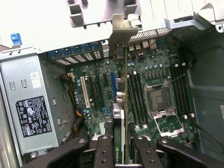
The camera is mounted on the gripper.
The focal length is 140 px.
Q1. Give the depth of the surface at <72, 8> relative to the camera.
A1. That's 35.4 centimeters.

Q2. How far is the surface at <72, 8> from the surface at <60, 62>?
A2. I get 15.3 centimeters.

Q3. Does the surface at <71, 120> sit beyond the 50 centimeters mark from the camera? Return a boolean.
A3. False

